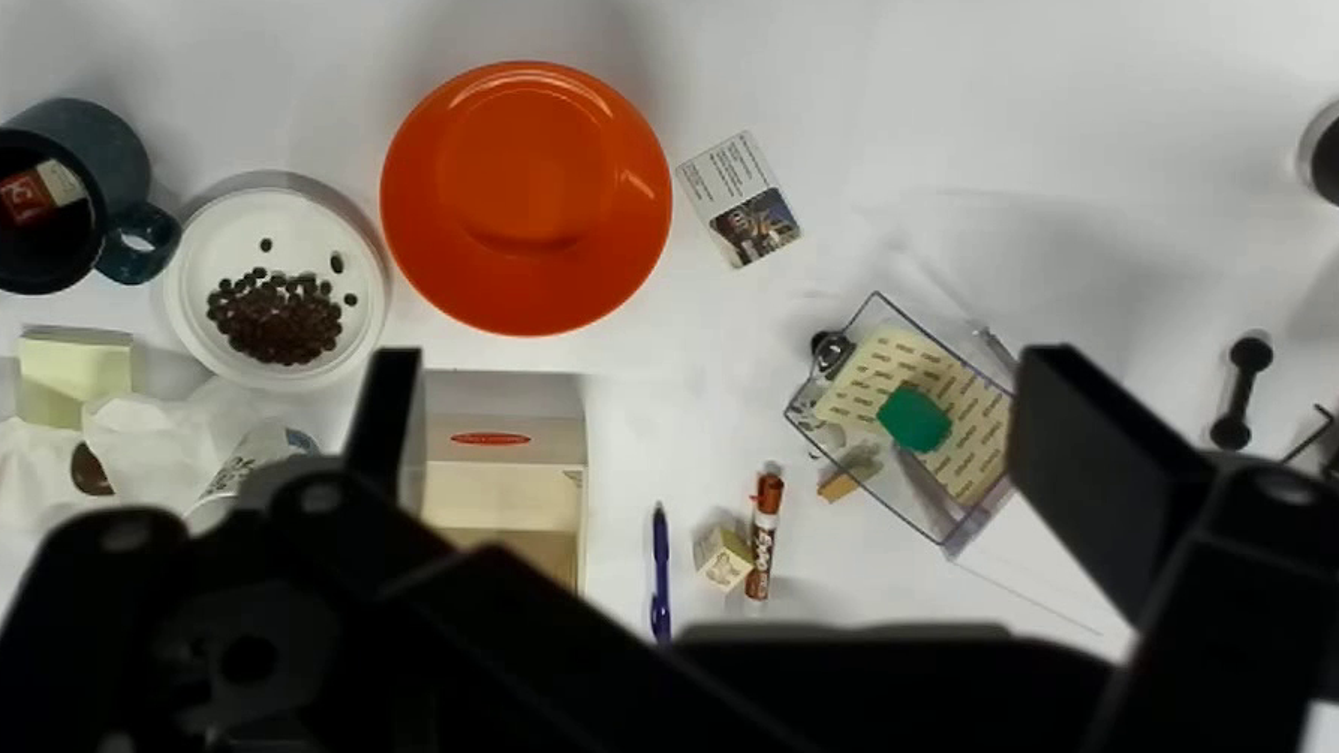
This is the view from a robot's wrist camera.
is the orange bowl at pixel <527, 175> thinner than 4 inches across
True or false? false
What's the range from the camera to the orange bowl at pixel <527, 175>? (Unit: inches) 27.4 inches
